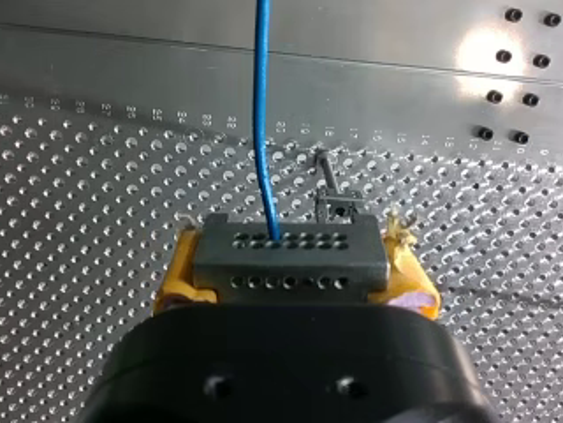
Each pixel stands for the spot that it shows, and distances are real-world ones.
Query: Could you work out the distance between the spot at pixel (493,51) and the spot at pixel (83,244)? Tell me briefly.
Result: Around 0.376 m.
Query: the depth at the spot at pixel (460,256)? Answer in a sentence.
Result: That's 0.475 m.
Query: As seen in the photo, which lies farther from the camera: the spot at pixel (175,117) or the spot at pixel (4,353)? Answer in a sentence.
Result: The spot at pixel (4,353) is further.
